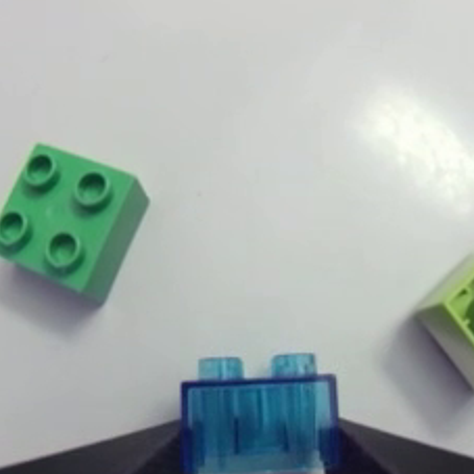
Input: Starting from the middle of the photo, should the arm slide left or right to touch the dark green brick at (67, 220)?
[a] right
[b] left
Output: b
Input: If the items were listed from top to bottom as they appear in the image, would the dark green brick at (67, 220) come after the translucent blue brick at (262, 420)?
[a] yes
[b] no
Output: b
Input: If the dark green brick at (67, 220) were dragged vertically to the bottom of the photo, would the bottom-left quarter contain it?
[a] no
[b] yes
Output: b
Input: If pixels are streamed from the bottom row upward, does the dark green brick at (67, 220) arrive after the translucent blue brick at (262, 420)?
[a] no
[b] yes
Output: b
